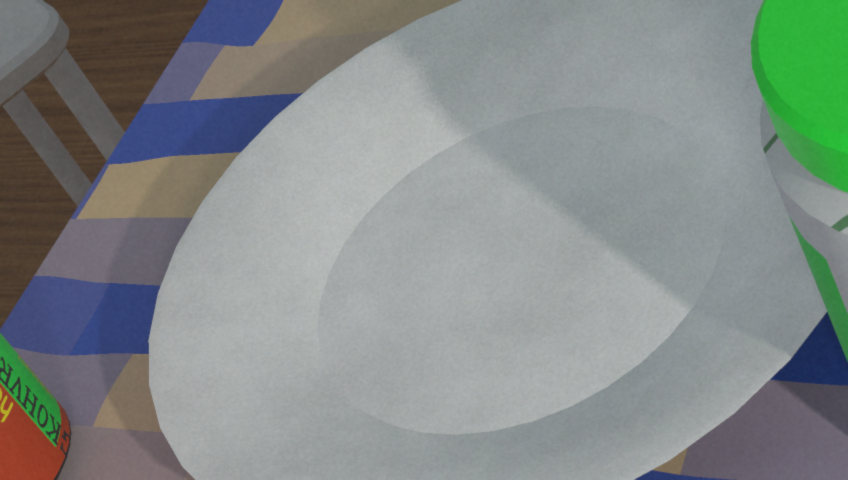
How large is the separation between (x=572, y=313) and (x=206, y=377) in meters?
0.096

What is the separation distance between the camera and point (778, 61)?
33.6cm

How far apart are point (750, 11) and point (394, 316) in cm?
12.2

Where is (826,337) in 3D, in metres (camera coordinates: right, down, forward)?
(0.091, 0.022, 0.426)

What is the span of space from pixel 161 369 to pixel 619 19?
156 mm

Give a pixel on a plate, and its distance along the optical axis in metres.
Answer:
(489,256), 0.485 metres

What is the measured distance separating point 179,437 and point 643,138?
14.2 cm

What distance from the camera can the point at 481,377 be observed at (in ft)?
1.496

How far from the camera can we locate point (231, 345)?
1.605 feet

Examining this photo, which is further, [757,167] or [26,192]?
[26,192]

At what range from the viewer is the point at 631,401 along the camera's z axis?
423 millimetres

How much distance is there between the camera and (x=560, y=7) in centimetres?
52.7

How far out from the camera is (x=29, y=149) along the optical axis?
240.5 centimetres

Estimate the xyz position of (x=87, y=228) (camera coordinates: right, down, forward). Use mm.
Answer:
(-102, -4, 575)

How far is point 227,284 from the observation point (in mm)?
506

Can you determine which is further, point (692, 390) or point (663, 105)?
point (663, 105)

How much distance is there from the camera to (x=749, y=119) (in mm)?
472

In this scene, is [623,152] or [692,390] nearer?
[692,390]
